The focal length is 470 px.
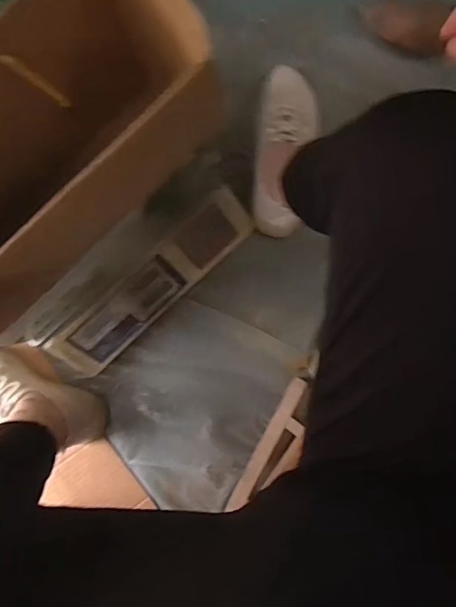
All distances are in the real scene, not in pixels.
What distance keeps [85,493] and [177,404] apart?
0.196 metres

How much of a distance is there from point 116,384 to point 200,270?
222 mm

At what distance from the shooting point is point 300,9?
0.736m

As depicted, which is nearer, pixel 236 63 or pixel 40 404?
pixel 40 404

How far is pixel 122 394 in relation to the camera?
29.17 inches

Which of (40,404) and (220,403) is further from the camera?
(220,403)

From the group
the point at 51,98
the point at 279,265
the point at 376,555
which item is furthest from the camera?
the point at 279,265

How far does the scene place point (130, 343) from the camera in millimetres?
734

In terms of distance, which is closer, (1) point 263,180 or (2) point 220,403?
(1) point 263,180

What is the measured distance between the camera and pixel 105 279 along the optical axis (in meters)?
0.630

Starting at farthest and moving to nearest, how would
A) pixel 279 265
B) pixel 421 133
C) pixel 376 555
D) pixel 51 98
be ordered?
pixel 279 265 → pixel 421 133 → pixel 51 98 → pixel 376 555

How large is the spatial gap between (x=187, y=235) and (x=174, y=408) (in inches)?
10.76

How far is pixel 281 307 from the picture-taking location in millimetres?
713

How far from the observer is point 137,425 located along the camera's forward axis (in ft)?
2.441

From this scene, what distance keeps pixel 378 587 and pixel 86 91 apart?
494 millimetres

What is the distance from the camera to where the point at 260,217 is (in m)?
0.693

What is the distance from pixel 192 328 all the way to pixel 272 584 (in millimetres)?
435

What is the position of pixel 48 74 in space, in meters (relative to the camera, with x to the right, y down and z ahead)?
(-0.163, -0.208, 0.432)

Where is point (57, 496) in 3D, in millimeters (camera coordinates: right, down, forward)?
(-262, 296, 728)

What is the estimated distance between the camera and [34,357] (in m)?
0.723

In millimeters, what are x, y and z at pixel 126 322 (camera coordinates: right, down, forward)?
(-150, 28, 701)

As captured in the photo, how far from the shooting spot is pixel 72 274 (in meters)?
0.594

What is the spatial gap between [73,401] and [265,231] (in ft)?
1.238
